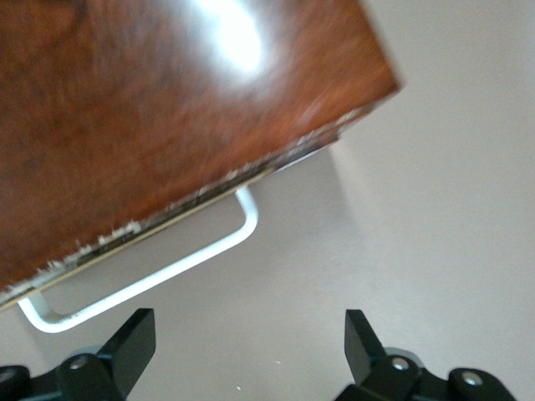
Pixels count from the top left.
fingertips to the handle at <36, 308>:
147 millimetres
